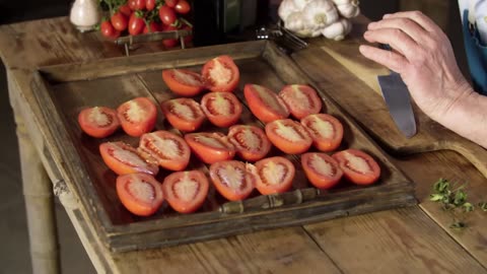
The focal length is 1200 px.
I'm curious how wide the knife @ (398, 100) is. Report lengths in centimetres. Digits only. 3
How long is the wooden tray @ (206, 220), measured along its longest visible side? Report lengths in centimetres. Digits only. 42
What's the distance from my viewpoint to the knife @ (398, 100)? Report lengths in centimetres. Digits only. 152
